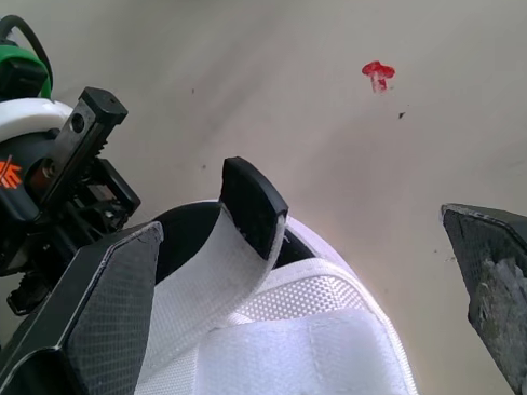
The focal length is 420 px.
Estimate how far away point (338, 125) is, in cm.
16.3
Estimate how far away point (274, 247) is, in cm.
12.8
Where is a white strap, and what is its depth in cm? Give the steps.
Pixel: (325, 361)
Edge pixels: (196, 378), (393, 352)
Size in pixels = √((393 − 196)² + (378 − 352)²) = 199 px
Real size ≈ 5.7 cm
Distance = focal length × real size / size in pixels = 420 × 5.7 / 199 = 12.0 cm
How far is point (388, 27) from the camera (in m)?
0.161
